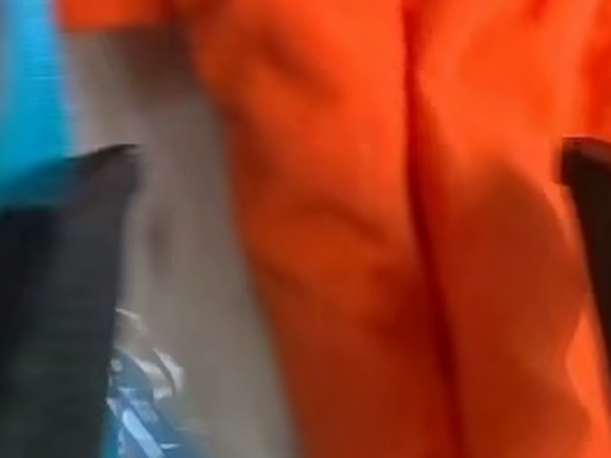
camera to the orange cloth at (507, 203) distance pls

4 inches

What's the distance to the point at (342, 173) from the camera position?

4 inches

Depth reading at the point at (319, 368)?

4 inches

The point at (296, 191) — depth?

4 inches

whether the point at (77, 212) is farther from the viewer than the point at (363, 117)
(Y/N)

N

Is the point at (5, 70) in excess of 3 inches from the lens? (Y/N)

Y

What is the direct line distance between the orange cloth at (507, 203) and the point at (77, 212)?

2 inches

